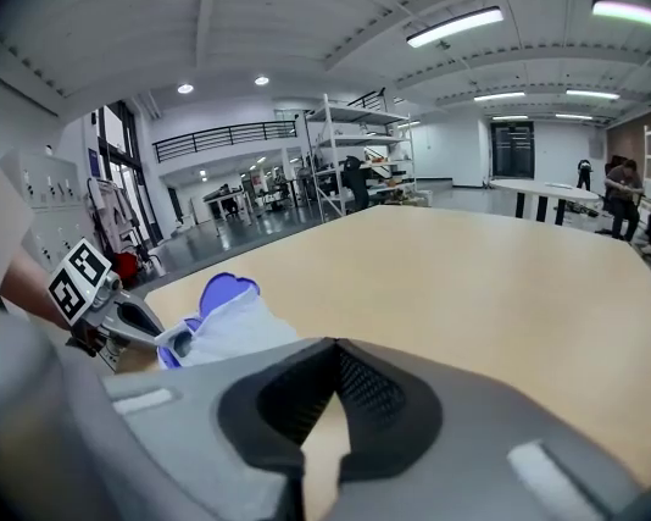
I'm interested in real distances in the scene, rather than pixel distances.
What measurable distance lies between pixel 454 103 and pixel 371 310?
6.597m

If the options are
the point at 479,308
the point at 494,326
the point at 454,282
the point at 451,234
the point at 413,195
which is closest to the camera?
the point at 494,326

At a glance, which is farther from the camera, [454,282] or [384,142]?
[384,142]

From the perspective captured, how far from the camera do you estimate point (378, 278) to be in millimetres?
326

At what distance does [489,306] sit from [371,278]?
19.7cm

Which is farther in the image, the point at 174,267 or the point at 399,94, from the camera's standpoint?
the point at 399,94

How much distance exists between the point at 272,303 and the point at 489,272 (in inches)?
15.44

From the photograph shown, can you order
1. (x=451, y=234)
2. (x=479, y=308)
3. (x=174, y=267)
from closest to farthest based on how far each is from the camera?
1. (x=479, y=308)
2. (x=451, y=234)
3. (x=174, y=267)

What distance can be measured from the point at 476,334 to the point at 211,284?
0.368m

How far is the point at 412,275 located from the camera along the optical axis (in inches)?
12.28

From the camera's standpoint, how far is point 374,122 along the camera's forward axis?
2.949m

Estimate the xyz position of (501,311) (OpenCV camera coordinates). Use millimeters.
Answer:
(234, 73, 182)

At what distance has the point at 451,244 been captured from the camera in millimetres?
377

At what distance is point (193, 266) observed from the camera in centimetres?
220.6

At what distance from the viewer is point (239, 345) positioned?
0.191 meters

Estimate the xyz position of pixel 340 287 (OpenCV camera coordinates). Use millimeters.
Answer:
(27, 48, 326)

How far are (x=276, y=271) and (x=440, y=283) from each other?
347 mm

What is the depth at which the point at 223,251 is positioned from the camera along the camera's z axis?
2456 mm

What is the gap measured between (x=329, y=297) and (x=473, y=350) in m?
0.219

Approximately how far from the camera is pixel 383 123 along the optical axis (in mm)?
3073

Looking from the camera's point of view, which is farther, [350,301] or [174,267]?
[174,267]

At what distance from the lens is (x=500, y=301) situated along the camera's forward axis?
197 millimetres

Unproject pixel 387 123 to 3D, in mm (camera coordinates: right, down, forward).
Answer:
(1237, -2792, 3065)
